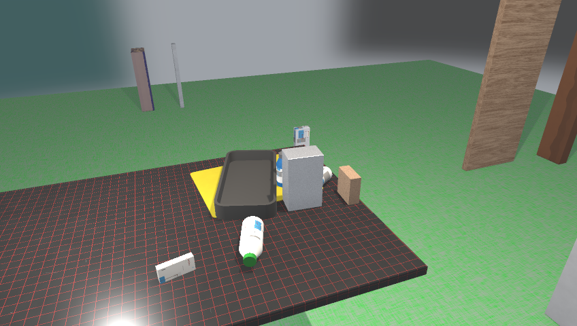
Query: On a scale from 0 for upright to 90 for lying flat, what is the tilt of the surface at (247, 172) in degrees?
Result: 90°.
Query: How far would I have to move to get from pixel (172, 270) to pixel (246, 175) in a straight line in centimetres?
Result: 47 centimeters.
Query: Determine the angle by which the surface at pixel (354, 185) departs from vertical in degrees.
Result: 0°.
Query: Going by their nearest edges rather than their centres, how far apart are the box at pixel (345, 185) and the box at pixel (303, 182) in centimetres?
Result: 8 centimeters.
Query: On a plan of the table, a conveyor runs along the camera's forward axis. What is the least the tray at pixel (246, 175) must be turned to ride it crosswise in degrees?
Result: 88°.
